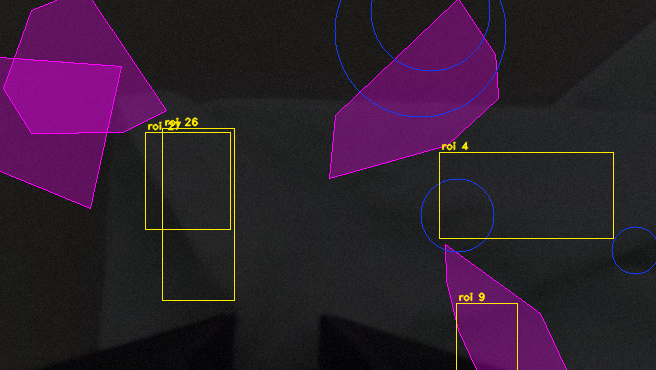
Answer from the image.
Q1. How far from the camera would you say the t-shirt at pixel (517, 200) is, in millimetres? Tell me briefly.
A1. About 155 millimeters from the camera.

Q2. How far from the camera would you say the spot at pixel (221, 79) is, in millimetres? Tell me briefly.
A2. 169 millimeters or so.

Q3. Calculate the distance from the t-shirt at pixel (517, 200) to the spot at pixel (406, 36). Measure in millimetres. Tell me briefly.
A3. Around 67 millimeters.

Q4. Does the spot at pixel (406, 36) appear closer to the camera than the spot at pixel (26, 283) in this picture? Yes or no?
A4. no

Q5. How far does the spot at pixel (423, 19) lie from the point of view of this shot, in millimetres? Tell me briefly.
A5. Its depth is about 188 millimeters.

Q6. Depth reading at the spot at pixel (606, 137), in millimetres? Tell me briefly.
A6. 170 millimeters.

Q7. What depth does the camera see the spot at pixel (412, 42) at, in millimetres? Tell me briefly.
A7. 186 millimeters or so.

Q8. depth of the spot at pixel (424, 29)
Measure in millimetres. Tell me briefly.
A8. I'd say 188 millimeters.

